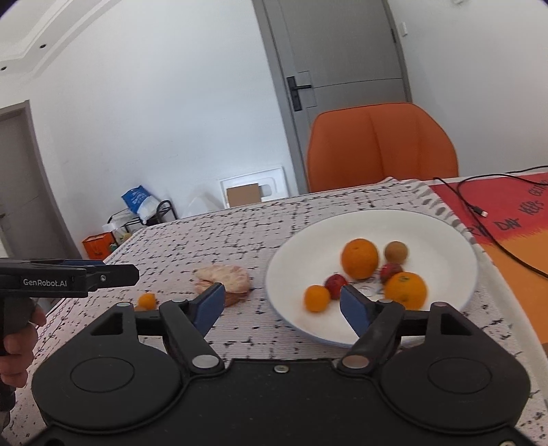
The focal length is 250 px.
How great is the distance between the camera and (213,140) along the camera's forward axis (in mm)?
1690

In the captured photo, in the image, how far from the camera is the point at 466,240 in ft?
0.667

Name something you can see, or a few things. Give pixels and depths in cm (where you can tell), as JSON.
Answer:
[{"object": "black cable", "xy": [480, 209]}, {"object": "white plate", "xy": [452, 240], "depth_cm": 22.0}, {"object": "red-orange mat", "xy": [514, 220]}]

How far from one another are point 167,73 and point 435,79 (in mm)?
1743

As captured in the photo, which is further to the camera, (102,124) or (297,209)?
(102,124)

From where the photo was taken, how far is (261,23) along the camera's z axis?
128.1 cm

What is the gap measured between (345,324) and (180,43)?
78.05 inches

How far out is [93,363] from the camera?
45 millimetres

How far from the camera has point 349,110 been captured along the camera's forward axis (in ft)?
2.410

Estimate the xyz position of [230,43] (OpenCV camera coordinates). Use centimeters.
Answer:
(-34.2, -122.5, 137.1)

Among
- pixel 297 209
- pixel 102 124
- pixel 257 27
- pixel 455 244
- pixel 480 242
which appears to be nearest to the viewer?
pixel 455 244

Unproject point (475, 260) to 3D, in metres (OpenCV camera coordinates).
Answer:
(0.170, 0.030, 0.176)

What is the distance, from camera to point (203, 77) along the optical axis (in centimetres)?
149.3

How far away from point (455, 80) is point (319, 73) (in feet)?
2.853

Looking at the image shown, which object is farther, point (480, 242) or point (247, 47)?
point (247, 47)

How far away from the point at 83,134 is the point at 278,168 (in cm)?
187.4

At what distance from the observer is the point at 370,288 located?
237 millimetres

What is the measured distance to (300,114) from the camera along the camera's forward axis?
1.546m
